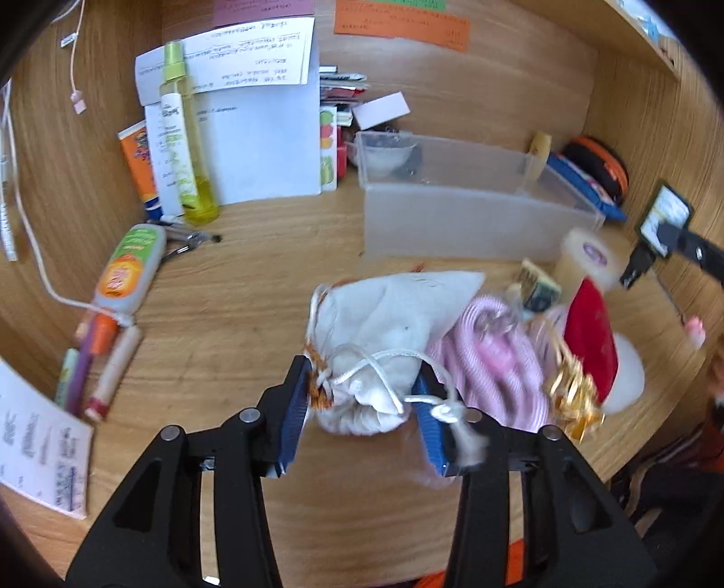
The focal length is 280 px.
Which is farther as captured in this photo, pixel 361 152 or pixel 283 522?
pixel 361 152

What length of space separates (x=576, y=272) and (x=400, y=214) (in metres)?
0.155

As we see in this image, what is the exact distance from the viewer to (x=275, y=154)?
283 mm

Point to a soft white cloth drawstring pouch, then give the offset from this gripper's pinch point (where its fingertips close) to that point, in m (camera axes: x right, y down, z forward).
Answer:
(385, 326), offset (0.009, -0.021, -0.021)

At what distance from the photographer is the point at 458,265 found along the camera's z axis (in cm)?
24.8

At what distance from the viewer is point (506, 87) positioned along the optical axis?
341 mm

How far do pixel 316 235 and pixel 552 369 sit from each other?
23.1 cm

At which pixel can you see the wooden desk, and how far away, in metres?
(226,317), 0.195 metres

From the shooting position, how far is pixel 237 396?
0.154 meters

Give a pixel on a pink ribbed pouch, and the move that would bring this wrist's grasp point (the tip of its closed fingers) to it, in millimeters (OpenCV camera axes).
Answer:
(489, 362), offset (66, 2, 0)

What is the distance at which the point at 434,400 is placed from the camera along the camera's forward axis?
0.085 m

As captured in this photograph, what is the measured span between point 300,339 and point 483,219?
0.578 ft

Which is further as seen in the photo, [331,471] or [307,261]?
[307,261]

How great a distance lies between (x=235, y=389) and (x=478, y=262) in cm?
23.7

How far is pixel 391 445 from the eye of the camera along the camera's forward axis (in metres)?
0.140

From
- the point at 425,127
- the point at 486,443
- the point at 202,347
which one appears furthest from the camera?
the point at 425,127

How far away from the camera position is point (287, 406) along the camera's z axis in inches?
3.24

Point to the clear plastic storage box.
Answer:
[462,226]

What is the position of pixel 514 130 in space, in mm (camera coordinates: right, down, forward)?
(287, -306, 403)

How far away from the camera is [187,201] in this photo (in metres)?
0.256

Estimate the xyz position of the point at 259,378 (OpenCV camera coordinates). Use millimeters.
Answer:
(-66, 55, 164)
